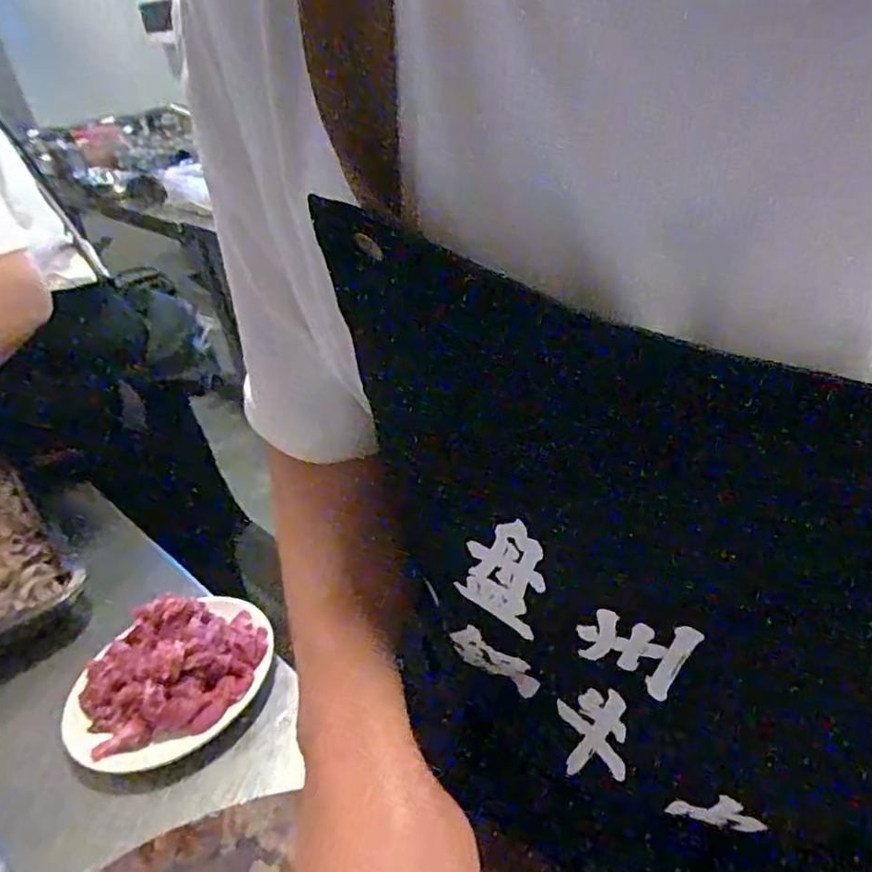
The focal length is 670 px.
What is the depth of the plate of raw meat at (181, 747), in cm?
57.5
